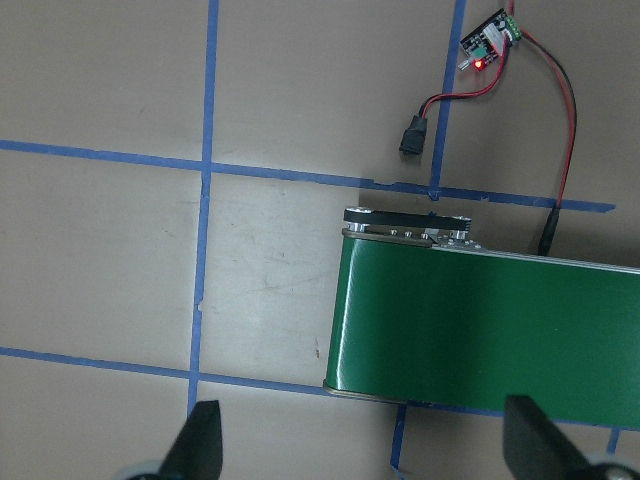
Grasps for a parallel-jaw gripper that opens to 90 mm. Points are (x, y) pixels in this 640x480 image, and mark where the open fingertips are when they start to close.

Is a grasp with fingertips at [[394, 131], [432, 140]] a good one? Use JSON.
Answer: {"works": true}

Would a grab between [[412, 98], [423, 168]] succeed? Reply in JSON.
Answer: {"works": true}

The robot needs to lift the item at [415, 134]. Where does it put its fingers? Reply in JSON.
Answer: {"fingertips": [[392, 130], [434, 140]]}

